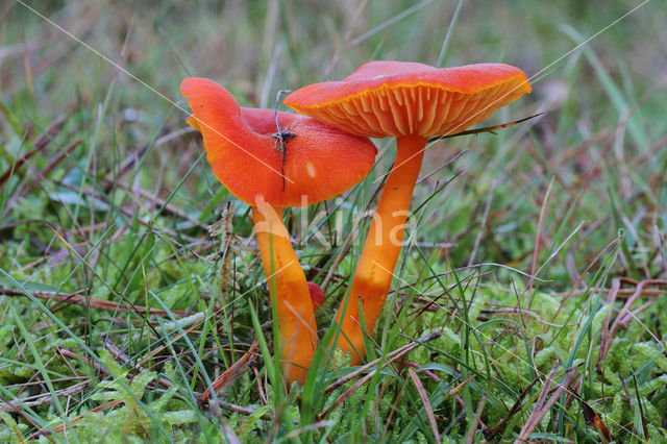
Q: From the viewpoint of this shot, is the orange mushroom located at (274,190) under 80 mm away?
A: Nope
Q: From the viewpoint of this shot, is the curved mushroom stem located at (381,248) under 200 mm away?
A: Yep
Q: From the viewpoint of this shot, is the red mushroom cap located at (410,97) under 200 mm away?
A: Yep
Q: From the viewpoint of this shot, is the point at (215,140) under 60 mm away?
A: Nope
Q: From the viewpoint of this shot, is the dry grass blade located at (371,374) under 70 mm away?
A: Nope
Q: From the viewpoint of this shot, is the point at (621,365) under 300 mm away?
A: Yep
